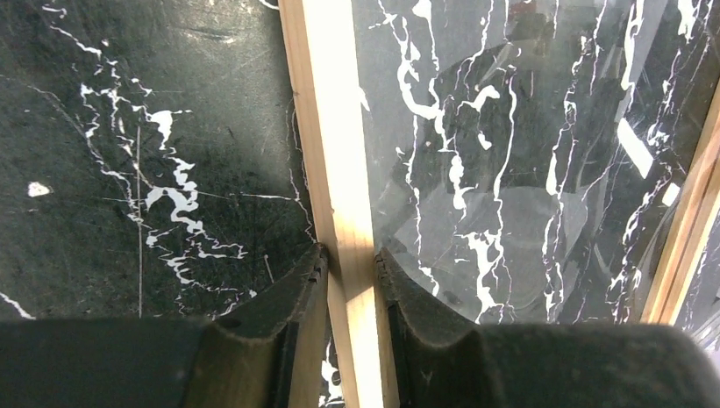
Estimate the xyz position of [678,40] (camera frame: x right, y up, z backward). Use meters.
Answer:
(0.191, 0.098, -0.227)

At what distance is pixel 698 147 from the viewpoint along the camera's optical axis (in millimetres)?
294

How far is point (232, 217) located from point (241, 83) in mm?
44

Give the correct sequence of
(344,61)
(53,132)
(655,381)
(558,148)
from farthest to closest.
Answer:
(558,148) → (344,61) → (53,132) → (655,381)

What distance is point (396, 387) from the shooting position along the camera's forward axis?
0.270 ft

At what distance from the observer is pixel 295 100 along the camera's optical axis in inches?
4.96

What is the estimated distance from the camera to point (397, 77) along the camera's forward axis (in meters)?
0.143

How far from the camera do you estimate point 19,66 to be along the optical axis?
3.56 inches

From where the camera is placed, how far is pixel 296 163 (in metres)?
0.135

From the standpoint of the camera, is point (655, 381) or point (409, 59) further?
point (409, 59)

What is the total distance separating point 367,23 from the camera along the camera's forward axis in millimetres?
129

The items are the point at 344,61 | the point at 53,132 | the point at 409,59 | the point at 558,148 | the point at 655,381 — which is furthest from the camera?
the point at 558,148

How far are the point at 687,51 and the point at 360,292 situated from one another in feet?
0.843

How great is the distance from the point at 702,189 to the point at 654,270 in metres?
0.079

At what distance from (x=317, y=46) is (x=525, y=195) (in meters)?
0.146

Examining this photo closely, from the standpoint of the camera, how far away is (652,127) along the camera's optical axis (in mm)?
250

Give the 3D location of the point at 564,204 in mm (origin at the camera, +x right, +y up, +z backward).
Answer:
(124, -1, -231)

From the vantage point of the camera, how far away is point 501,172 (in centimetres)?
19.1

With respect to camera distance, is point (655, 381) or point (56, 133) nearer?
point (655, 381)

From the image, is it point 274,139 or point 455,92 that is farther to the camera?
point 455,92

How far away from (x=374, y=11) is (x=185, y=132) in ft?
0.243

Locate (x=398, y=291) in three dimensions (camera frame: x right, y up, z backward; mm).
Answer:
(10, -22, -96)

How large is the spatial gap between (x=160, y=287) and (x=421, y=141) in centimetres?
11.2
